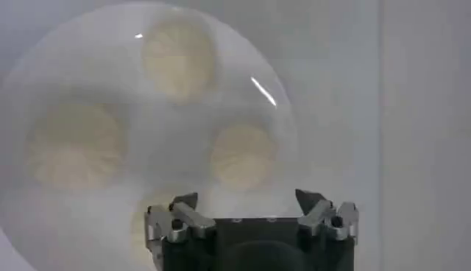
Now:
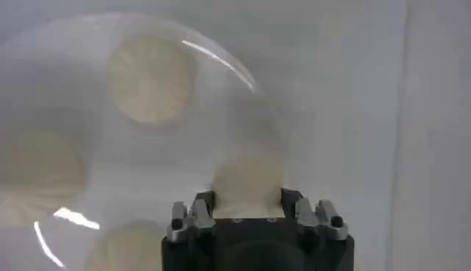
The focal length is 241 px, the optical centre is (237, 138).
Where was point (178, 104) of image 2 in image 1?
[202, 81]
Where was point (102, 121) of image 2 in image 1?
[138, 96]
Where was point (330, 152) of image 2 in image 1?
[328, 122]
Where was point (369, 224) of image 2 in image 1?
[364, 185]
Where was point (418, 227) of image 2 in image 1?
[403, 187]
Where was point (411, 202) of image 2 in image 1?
[396, 165]
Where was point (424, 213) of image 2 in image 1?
[407, 175]
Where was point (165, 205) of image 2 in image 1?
[195, 170]
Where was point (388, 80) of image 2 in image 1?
[370, 62]
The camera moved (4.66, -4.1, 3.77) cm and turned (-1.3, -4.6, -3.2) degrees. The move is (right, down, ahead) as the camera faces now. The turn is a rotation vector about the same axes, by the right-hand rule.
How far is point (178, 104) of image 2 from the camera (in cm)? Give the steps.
Match in image 1: (202, 81)
Lens distortion: small
Without the rotation = (202, 81) rotated by (1.3, 4.6, 3.2) degrees = (225, 74)
Parallax in x = 225 - 178 = 47 px
Pixels from centre = 225 - 237 = -12 px
Depth = (focal length × move right - pixels from centre × move ahead) / parallax = (241 × 4.66 - (-12) × 3.77) / 47 = (1123.06 - (-45.24)) / 47 = 1168.3 / 47 = 24.9 cm
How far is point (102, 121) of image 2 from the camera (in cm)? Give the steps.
Match in image 1: (138, 96)
Lens distortion: small
Without the rotation = (138, 96) rotated by (1.3, 4.6, 3.2) degrees = (162, 87)
Parallax in x = 162 - 102 = 60 px
Pixels from centre = 162 - 237 = -75 px
Depth = (focal length × move right - pixels from centre × move ahead) / parallax = (241 × 4.66 - (-75) × 3.77) / 60 = (1123.06 - (-282.75)) / 60 = 1405.81 / 60 = 23.4 cm
